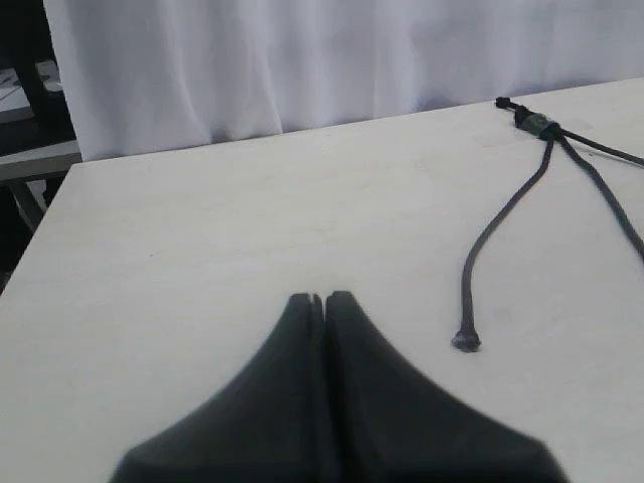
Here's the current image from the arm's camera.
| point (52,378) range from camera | 350 millimetres |
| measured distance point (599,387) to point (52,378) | 362 millimetres |
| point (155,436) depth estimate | 303 millimetres |
